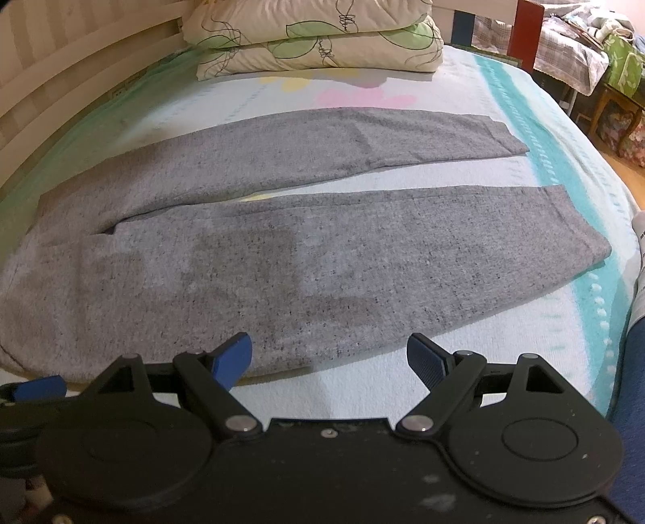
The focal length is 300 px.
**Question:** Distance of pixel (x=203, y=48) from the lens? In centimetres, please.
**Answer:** Relative to the camera, pixel (x=203, y=48) sits at a depth of 56.6 centimetres.

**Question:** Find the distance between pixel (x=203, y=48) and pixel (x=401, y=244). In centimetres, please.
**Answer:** Pixel (x=401, y=244) lies at a distance from pixel (x=203, y=48) of about 72.9 centimetres.

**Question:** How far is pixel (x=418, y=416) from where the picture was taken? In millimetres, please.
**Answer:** The distance from the camera to pixel (x=418, y=416) is 59 millimetres.

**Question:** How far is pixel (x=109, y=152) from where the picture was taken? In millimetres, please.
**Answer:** In camera coordinates, pixel (x=109, y=152) has a depth of 432 millimetres.

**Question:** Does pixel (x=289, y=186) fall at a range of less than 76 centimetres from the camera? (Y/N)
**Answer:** Y

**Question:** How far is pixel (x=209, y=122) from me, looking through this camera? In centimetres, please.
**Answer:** Pixel (x=209, y=122) lies at roughly 45.3 centimetres from the camera.

